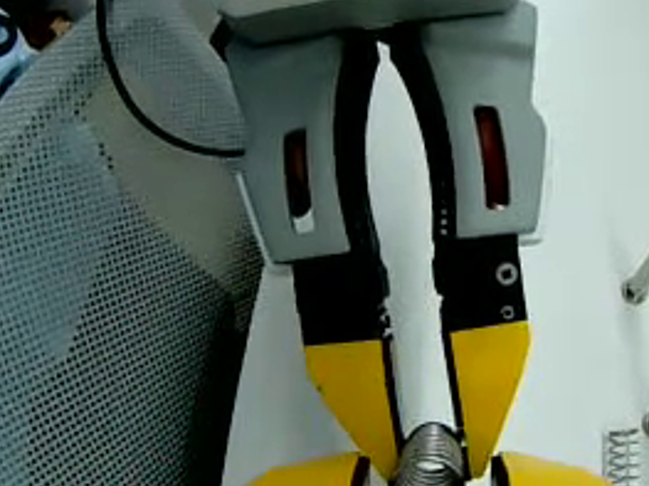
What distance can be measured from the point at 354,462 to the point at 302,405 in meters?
0.157

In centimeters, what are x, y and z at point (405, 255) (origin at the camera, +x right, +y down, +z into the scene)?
(4.6, 0.7, 29.6)

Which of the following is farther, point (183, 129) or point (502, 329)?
point (183, 129)

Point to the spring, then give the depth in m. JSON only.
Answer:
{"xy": [425, 477], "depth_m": 0.121}

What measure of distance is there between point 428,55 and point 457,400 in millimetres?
90

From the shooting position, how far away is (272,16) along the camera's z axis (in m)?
0.113

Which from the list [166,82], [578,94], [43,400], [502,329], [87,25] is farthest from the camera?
[578,94]

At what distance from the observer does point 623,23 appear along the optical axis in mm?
395

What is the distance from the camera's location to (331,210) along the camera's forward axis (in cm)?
13.1

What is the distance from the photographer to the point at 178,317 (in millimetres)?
289

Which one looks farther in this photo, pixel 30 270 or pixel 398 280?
pixel 398 280

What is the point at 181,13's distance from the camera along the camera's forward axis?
281 millimetres

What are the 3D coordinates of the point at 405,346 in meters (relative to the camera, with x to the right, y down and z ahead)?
(0.041, 0.055, 0.267)

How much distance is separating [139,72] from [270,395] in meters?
0.187

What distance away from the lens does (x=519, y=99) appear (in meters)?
0.121

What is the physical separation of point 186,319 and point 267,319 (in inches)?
1.93

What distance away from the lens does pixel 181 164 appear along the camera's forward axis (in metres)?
0.300

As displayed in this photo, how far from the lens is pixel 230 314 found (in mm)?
321

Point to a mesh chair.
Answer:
(33, 420)
